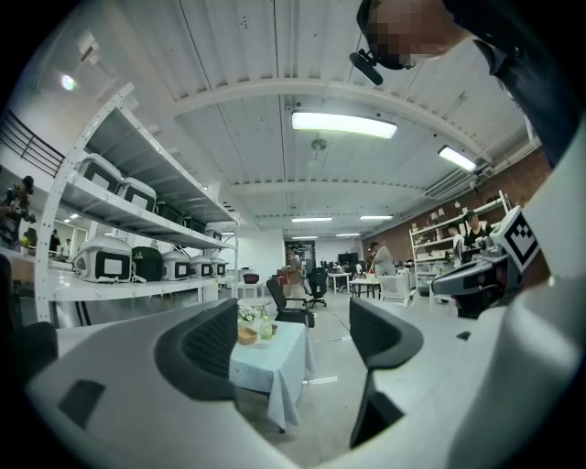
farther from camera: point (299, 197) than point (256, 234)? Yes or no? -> No
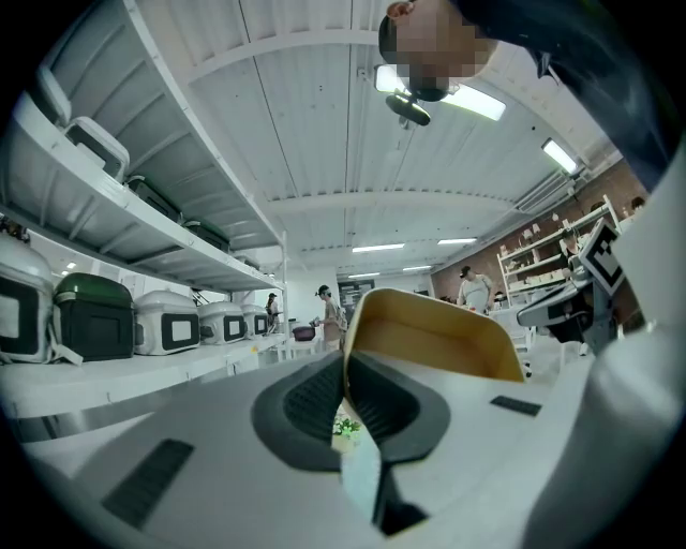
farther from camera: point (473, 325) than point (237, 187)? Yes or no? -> No
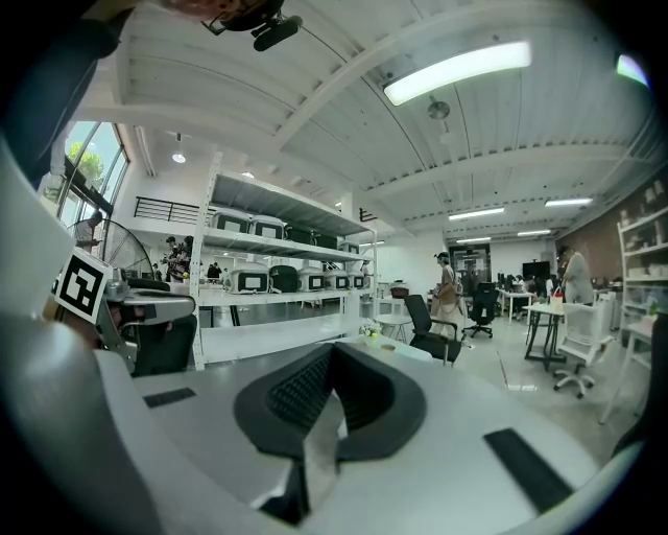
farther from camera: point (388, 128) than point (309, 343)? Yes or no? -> Yes
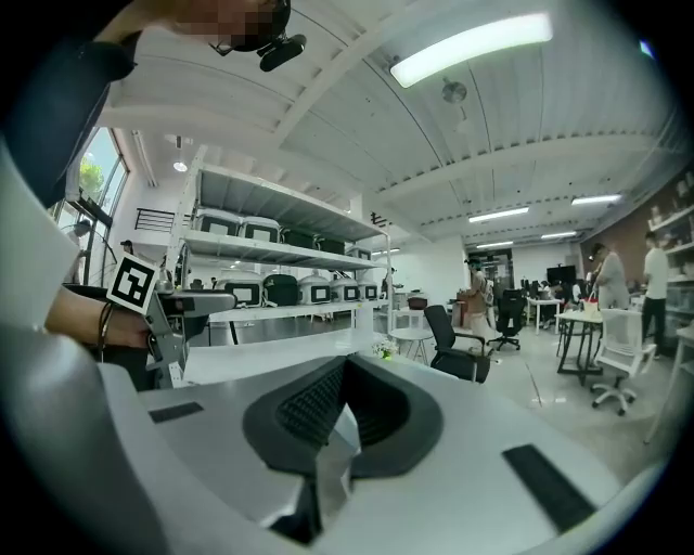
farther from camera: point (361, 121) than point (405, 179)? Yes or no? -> No
